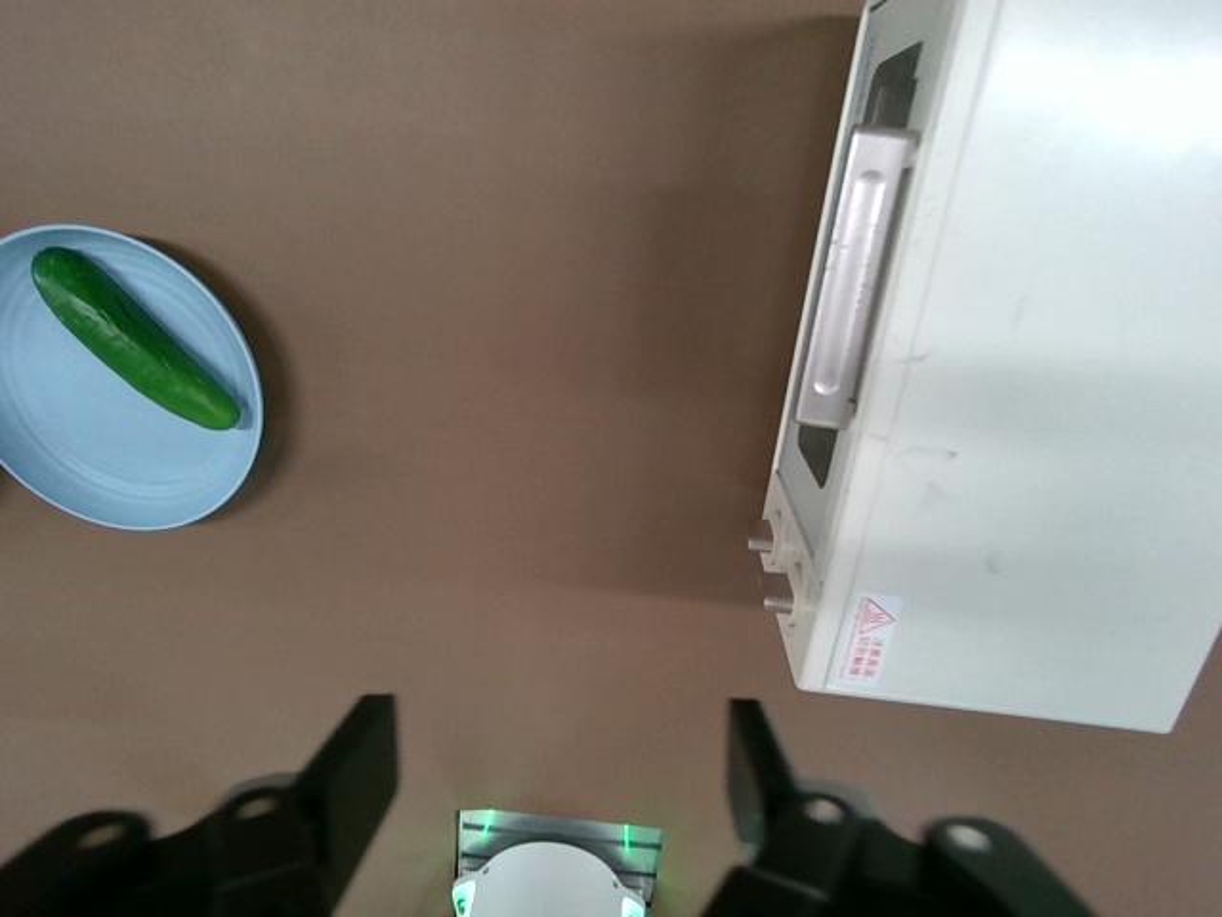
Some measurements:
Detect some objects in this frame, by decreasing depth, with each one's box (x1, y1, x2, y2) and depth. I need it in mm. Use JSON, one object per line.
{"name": "light blue plate", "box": [0, 225, 263, 531], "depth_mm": 561}
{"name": "green cucumber", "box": [31, 246, 241, 430], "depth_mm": 491}
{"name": "white toaster oven", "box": [752, 0, 1222, 732], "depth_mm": 339}

